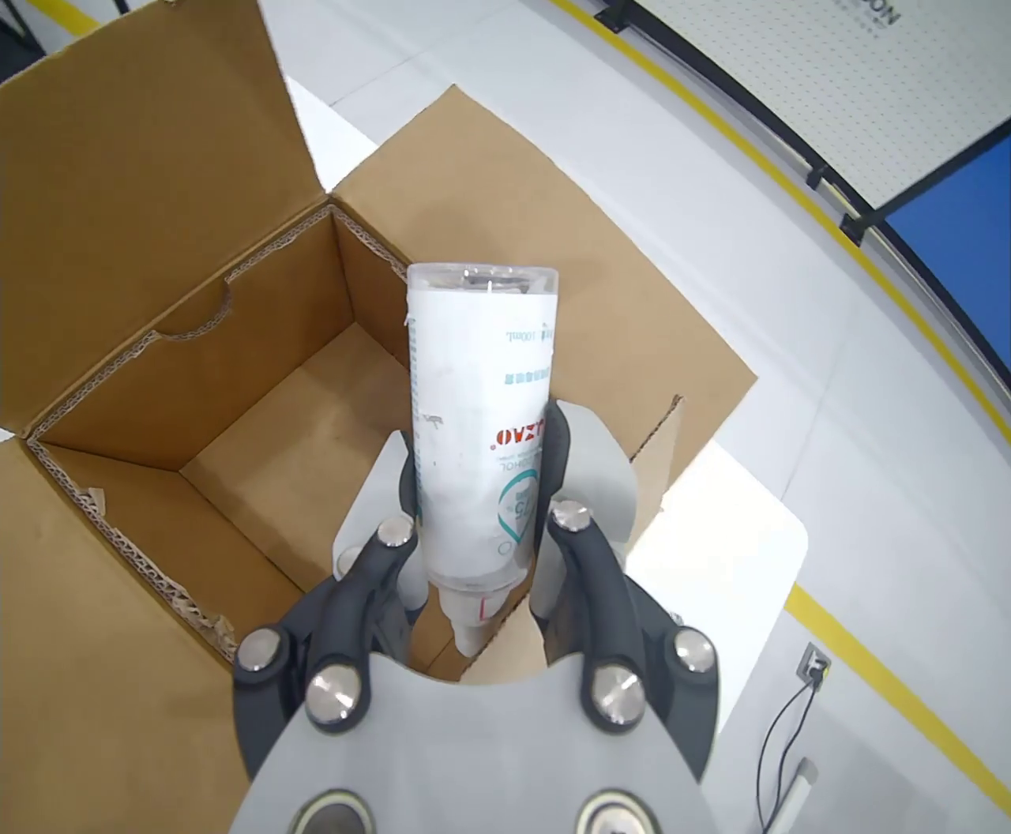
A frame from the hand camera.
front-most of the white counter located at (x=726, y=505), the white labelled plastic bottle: the white labelled plastic bottle
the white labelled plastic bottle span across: 3.6 cm
